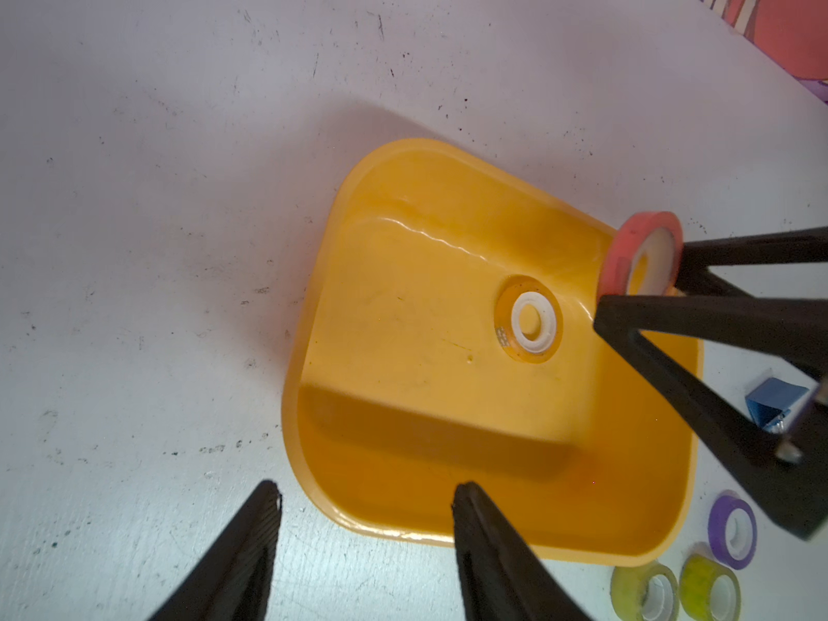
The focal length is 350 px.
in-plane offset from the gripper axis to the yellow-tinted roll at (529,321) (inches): right: 4.7; down: 1.3
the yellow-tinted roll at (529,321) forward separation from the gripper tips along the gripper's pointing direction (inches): 6.1
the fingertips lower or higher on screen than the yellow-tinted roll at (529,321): lower
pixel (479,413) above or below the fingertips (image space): above
